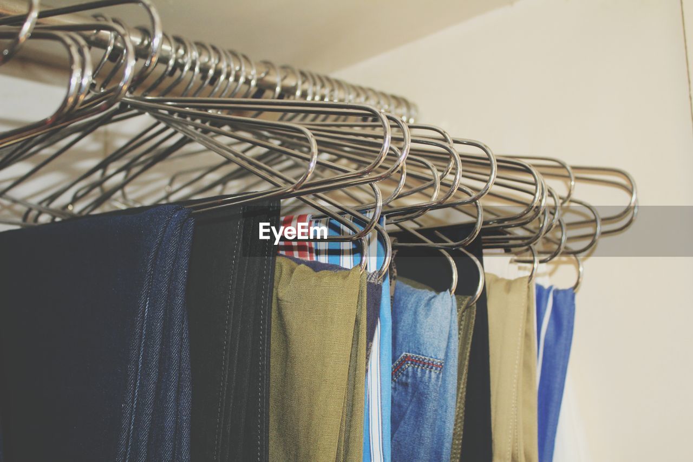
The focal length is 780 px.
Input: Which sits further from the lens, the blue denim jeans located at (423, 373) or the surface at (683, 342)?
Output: My answer is the surface at (683, 342).
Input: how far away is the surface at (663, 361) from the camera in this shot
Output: It's about 1.64 m away.
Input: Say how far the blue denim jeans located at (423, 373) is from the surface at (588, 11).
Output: Just about 0.97 m.
